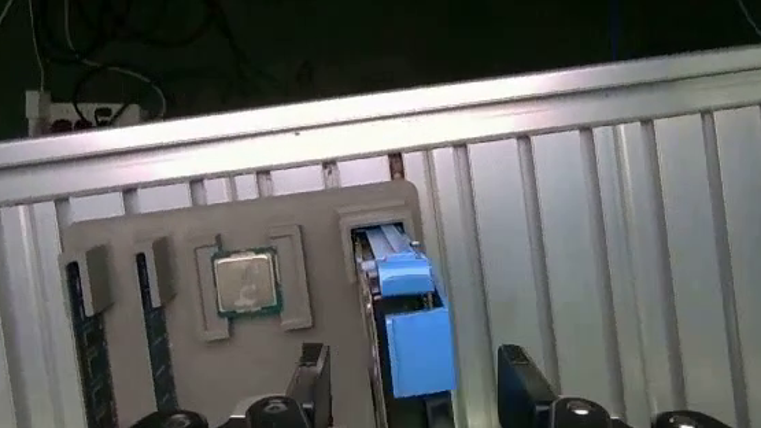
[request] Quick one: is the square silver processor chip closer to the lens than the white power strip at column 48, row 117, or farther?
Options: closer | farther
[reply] closer
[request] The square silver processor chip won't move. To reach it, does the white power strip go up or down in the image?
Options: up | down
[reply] down
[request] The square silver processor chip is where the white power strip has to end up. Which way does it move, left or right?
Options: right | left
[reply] right
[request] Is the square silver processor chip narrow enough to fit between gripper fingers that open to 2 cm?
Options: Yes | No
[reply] No
